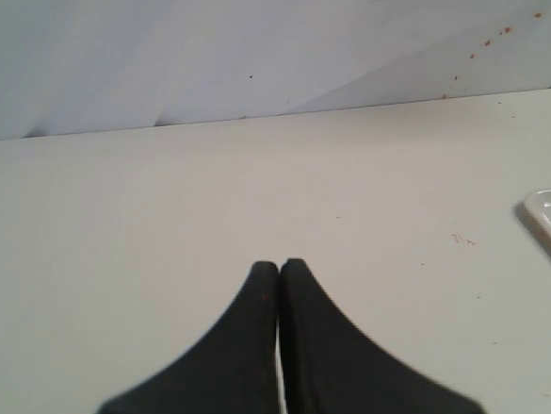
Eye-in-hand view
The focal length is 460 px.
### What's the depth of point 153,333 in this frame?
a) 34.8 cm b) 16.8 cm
a

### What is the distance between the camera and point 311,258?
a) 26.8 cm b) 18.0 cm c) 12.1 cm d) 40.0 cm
d

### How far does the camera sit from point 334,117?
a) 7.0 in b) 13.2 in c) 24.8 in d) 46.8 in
c

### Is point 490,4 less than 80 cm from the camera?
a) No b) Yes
b

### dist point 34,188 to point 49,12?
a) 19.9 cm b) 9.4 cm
a

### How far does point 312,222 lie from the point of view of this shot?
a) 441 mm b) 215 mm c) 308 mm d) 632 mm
a

